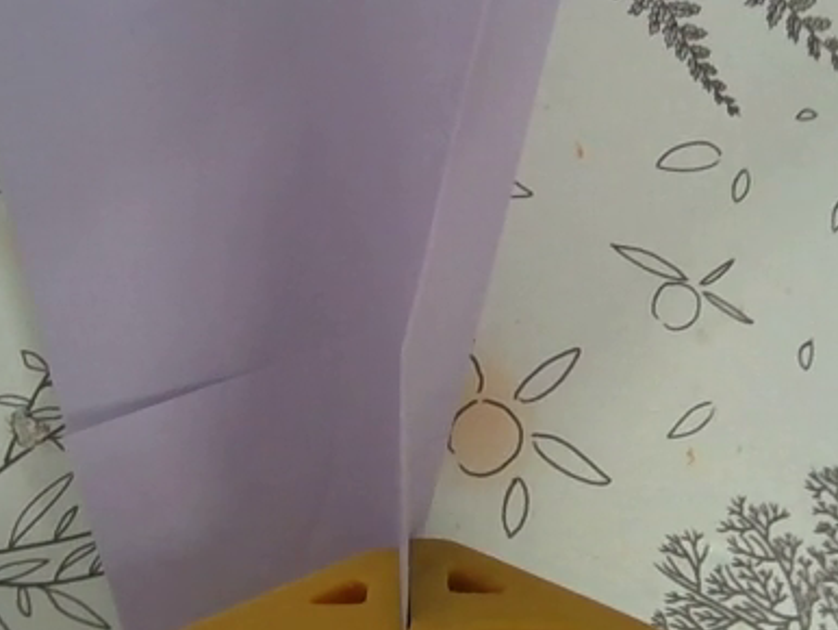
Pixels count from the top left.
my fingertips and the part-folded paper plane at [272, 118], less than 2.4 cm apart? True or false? False.
